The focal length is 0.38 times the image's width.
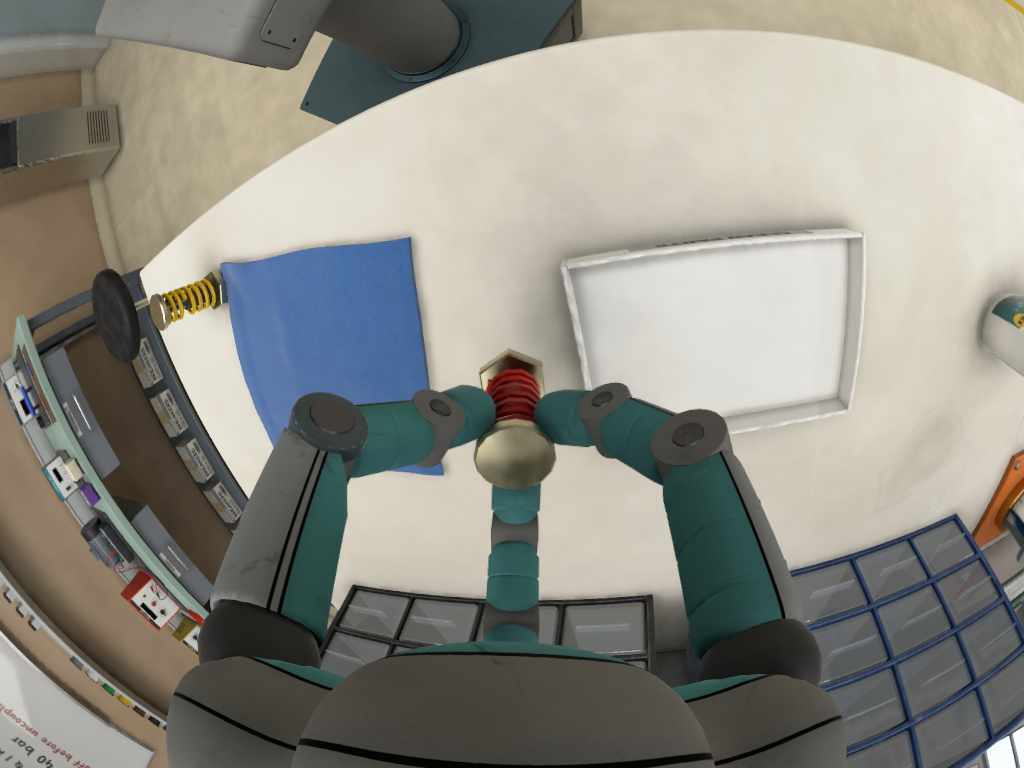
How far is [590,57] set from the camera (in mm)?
166

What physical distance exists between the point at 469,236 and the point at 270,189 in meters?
0.169

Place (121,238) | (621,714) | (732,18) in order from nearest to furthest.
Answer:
(621,714)
(732,18)
(121,238)

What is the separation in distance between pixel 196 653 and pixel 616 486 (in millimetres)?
2288

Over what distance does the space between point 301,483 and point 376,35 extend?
654mm

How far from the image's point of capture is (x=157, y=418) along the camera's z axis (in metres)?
1.526

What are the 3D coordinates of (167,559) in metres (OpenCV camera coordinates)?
(-1.362, 0.694, 1.001)

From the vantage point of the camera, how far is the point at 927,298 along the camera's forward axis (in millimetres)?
174

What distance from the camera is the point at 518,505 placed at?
0.158 meters

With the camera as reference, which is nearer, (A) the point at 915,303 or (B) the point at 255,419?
(A) the point at 915,303

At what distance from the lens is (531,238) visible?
0.226 metres

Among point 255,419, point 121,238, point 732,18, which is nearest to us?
point 255,419

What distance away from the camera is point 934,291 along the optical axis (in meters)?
0.169

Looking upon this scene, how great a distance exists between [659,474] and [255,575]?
0.327 feet

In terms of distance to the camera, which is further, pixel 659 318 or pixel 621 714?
pixel 659 318

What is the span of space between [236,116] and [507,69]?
4.897 ft

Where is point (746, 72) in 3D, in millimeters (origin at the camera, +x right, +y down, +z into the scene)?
(139, -185, 149)

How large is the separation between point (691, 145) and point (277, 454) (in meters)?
0.244

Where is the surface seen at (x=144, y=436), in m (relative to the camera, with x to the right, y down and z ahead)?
(-2.026, 0.289, 1.459)

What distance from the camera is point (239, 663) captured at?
0.036 m

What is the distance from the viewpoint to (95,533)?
2.862ft

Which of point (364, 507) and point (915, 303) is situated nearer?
point (915, 303)

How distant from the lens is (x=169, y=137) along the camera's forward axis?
984mm
